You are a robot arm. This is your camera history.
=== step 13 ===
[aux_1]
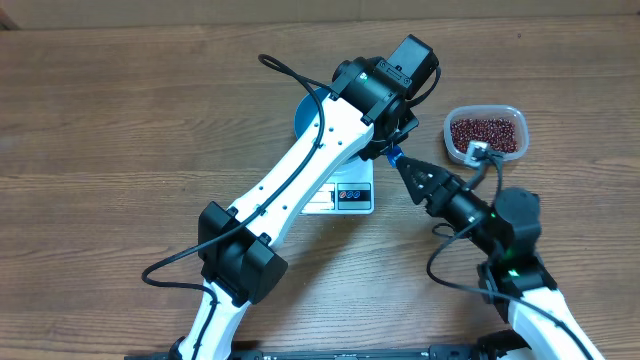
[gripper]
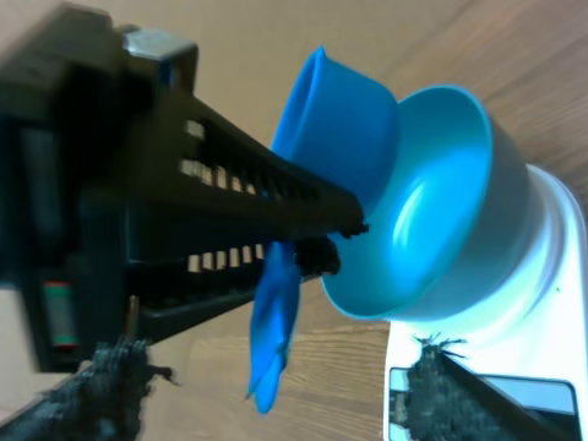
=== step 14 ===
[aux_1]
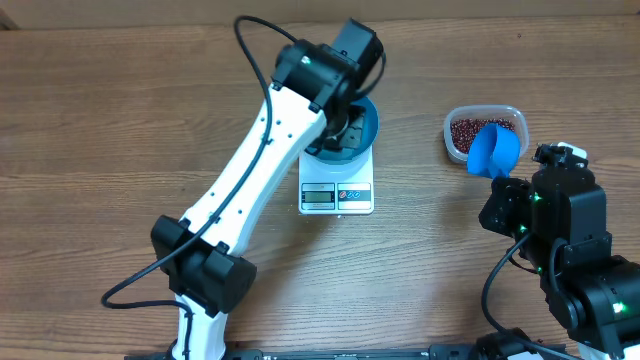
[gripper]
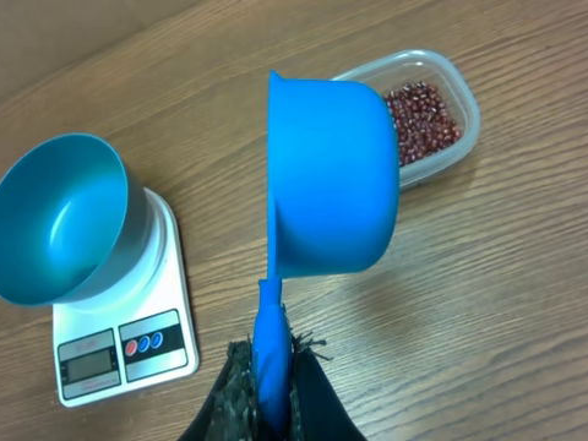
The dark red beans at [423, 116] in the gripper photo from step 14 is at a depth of 36 cm.
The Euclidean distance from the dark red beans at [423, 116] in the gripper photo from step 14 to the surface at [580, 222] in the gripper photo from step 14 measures 16 cm.
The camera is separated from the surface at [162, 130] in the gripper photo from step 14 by 49 cm.
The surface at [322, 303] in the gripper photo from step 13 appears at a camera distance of 49 cm.
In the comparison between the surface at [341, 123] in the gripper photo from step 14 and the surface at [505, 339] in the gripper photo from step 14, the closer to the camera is the surface at [341, 123] in the gripper photo from step 14.
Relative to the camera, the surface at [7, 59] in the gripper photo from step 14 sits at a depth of 55 cm.
